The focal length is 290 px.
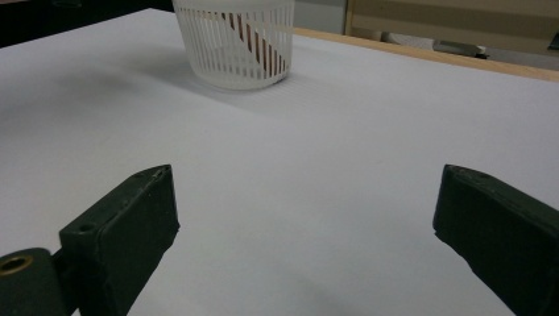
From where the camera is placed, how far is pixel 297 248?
17.1 cm

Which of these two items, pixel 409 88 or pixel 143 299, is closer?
pixel 143 299

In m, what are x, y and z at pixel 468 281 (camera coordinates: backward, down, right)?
(-0.153, 0.066, 0.103)

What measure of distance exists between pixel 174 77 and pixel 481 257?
0.360m

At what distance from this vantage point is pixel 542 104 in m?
0.287

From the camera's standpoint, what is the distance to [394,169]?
22.1cm

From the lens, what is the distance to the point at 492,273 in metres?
0.076

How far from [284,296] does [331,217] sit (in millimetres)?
60

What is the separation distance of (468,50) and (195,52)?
6.370ft

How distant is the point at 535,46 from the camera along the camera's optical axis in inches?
42.40

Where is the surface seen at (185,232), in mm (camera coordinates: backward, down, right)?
(-181, 47, -59)

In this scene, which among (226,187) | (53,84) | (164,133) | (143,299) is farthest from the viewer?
(53,84)

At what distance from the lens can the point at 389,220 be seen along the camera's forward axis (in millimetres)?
185

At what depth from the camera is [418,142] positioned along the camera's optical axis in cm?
24.4

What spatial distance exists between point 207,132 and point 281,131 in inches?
2.69

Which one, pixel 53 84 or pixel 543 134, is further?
pixel 53 84

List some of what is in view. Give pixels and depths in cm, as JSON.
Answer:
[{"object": "brush handle", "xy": [260, 53], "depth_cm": 29.2}]

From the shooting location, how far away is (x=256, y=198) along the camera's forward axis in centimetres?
20.2
